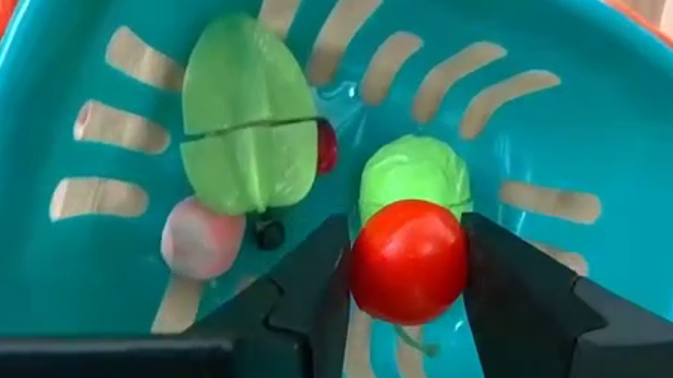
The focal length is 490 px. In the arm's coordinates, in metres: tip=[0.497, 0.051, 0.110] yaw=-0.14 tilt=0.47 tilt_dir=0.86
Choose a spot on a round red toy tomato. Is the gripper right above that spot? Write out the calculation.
Round red toy tomato: at (408, 260)
Going straight down, the gripper lands at: (413, 239)
Error right in the image ≈ -0.007 m
Error up in the image ≈ -0.002 m
Image right, in the arm's axes = (cos(yaw), sin(yaw)) = (cos(-0.14), sin(-0.14)) = (0.990, -0.140)
Image up, in the arm's axes = (-sin(yaw), cos(yaw)) = (0.140, 0.990)
Move = error right × image right + error up × image up = -0.007 × (0.990, -0.140) + (-0.002) × (0.140, 0.990) = (-0.007, -0.001) m
Target = tip + move = (0.497, 0.051) + (-0.007, -0.001) = (0.490, 0.050) m
Length of the move = √((-0.007)² + (-0.001)²) = 0.007 m
Lined up (within 0.02 m)? 0.007 < 0.02, so yes
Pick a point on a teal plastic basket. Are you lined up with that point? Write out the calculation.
Teal plastic basket: at (606, 75)
Going straight down, the gripper lands at: (413, 239)
Error right in the image ≈ 0.090 m
Error up in the image ≈ 0.051 m
Image right, in the arm's axes = (cos(yaw), sin(yaw)) = (cos(-0.14), sin(-0.14)) = (0.990, -0.140)
Image up, in the arm's axes = (-sin(yaw), cos(yaw)) = (0.140, 0.990)
Move = error right × image right + error up × image up = 0.090 × (0.990, -0.140) + 0.051 × (0.140, 0.990) = (0.096, 0.038) m
Target = tip + move = (0.497, 0.051) + (0.096, 0.038) = (0.593, 0.089) m
Length of the move = √(0.096² + 0.038²) = 0.103 m
Lined up (within 0.02 m)? 0.103 ≥ 0.02, so no
